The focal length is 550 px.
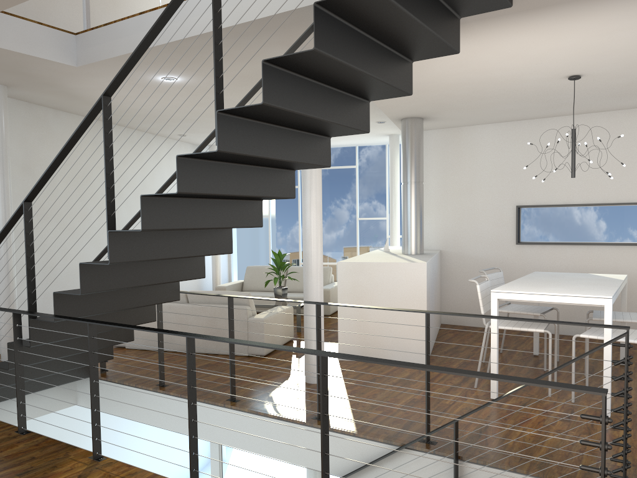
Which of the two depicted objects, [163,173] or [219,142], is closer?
[219,142]

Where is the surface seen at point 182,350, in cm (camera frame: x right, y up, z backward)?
(-125, -90, -509)

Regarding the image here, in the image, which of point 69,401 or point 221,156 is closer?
point 221,156

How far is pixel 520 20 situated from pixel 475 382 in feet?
7.73

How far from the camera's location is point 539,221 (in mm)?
5753

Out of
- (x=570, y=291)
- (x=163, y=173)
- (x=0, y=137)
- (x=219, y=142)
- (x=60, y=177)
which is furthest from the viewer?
(x=163, y=173)

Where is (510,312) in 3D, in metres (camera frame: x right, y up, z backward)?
(1.54, -0.47, -4.44)

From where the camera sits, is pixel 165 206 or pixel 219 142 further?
pixel 165 206

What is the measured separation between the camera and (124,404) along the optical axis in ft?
13.7

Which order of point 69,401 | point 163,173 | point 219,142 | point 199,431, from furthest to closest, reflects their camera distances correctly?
1. point 163,173
2. point 69,401
3. point 199,431
4. point 219,142

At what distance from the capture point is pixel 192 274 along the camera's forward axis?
3.55 m

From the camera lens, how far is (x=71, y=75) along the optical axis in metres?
4.49

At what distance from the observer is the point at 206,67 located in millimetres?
4311

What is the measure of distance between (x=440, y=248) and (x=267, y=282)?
2.02 meters

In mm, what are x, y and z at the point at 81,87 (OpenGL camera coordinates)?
(-2095, 1469, -4882)

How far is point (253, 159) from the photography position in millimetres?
2612

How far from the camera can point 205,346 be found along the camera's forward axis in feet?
16.5

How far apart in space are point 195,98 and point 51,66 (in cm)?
145

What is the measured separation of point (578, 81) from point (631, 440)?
2566 mm

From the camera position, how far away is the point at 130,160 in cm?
705

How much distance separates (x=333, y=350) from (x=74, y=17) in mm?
4583

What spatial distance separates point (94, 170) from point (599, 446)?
6089mm

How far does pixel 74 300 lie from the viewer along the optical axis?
10.2 ft
